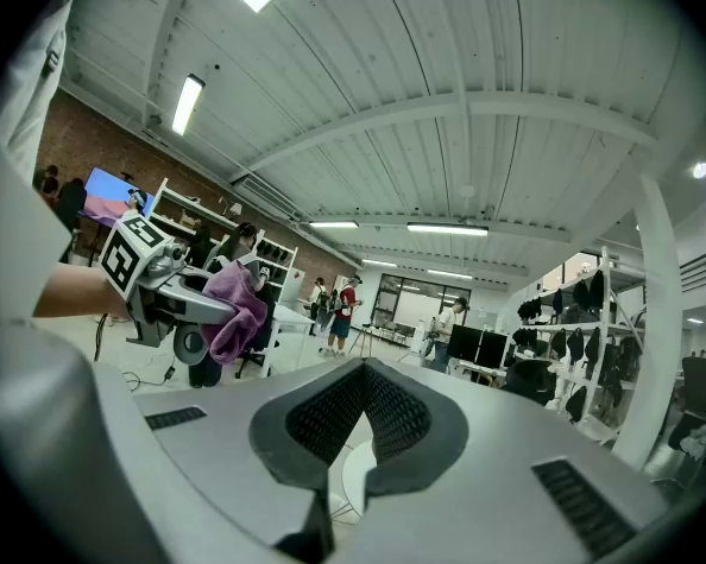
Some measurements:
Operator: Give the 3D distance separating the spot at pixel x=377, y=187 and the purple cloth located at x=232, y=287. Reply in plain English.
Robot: The vector from the spot at pixel x=377, y=187 to the purple cloth located at x=232, y=287 has a length of 2.71 m.
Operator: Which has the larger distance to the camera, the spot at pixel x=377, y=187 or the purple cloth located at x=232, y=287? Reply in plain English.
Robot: Depth comparison of the spot at pixel x=377, y=187 and the purple cloth located at x=232, y=287: the farther is the spot at pixel x=377, y=187.
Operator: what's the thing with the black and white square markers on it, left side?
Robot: It's a hand-held gripper with fiducial markers on it.
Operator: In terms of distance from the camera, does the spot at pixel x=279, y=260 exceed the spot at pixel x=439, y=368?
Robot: Yes
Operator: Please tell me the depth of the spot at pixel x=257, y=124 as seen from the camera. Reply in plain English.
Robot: The spot at pixel x=257, y=124 has a depth from the camera of 1.67 m.
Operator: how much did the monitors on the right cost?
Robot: Can't tell from the photo.
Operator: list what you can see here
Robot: Two grippers, a purple cloth, several people, monitors, shelves with dark items hanging on them, a blue-lit screen, and ceiling lights.
